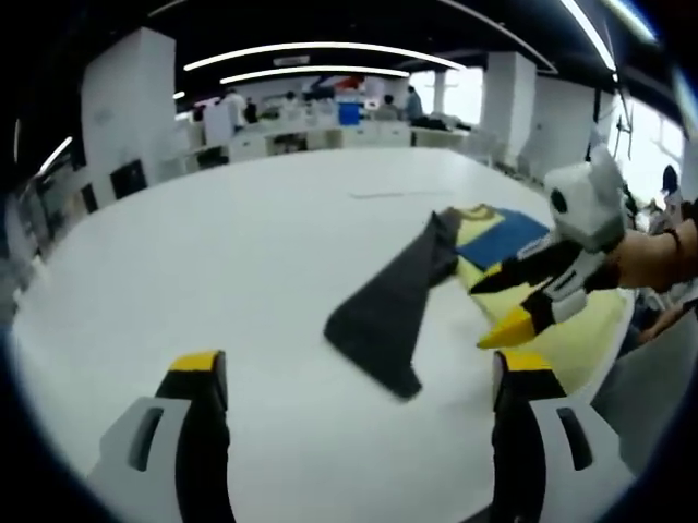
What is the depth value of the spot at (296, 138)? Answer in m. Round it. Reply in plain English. Along the camera's viewing axis, the spot at (296, 138) is 3.96 m out.
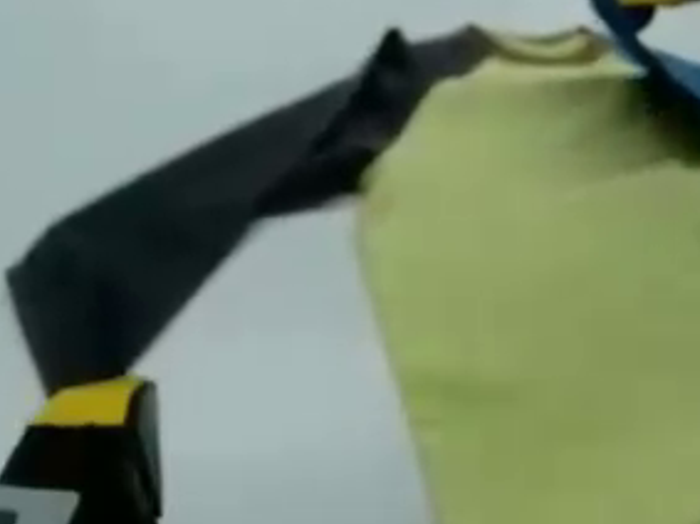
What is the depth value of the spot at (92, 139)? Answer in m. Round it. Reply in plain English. Along the camera's viewing axis, the spot at (92, 139) is 0.31 m out.
